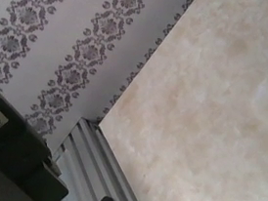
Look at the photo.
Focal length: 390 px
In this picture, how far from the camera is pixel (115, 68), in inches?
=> 29.9 inches
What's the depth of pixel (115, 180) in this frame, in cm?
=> 62.5 centimetres
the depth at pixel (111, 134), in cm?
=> 68.8 centimetres
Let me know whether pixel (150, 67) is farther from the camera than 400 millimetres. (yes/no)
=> yes
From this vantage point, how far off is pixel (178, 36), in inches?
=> 26.0 inches
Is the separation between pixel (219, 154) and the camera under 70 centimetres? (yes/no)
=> yes
